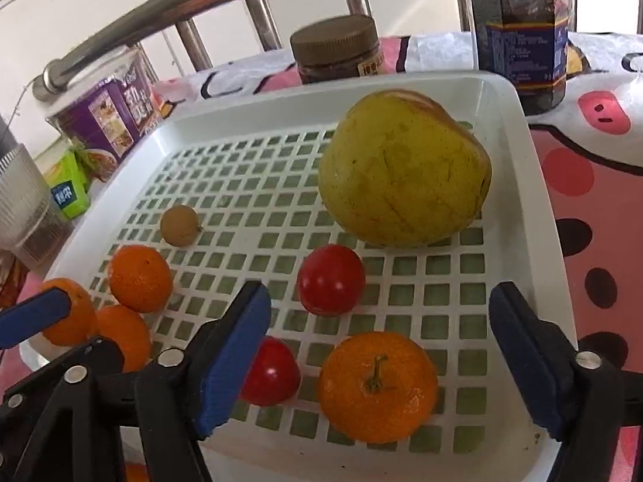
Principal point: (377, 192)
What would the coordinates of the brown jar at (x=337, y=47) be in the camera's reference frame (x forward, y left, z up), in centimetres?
(24.8, 2.8, 10.6)
